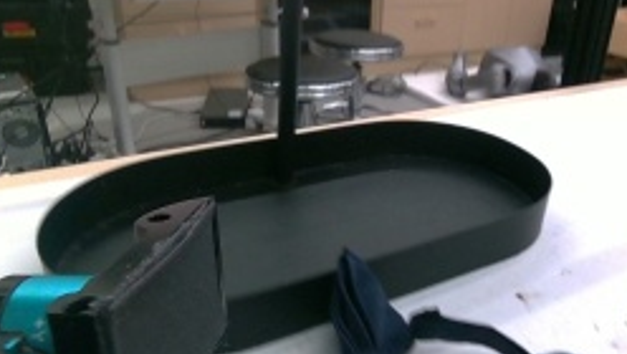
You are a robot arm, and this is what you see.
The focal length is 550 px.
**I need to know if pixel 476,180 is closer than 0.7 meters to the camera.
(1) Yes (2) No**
(1) Yes

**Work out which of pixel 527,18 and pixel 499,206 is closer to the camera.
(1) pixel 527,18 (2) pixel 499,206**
(2) pixel 499,206

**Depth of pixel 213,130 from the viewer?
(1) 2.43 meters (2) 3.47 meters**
(1) 2.43 meters

